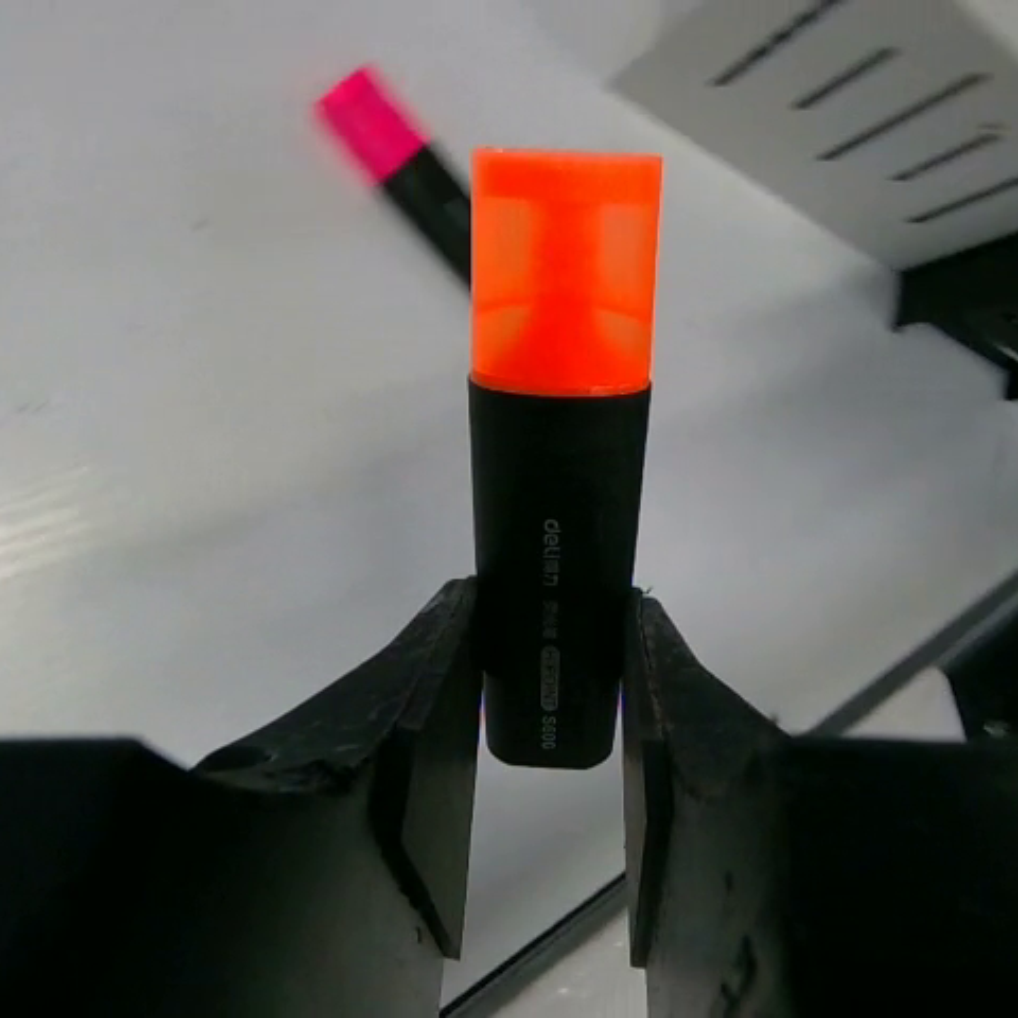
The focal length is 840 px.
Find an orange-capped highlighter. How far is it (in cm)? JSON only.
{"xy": [567, 221], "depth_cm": 11.0}
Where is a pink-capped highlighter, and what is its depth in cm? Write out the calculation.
Position in the image: (397, 153)
Edge pixels: (386, 197), (440, 155)
Apparent size = sqrt((440 - 386)^2 + (197 - 155)^2) = 68 px
True size: about 2.4 cm
Distance from the camera = focal length * true size / apparent size = 840 * 2.4 / 68 = 29.6 cm
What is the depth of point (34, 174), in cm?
24.4
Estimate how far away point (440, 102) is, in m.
0.31
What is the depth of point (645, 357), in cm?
12.5
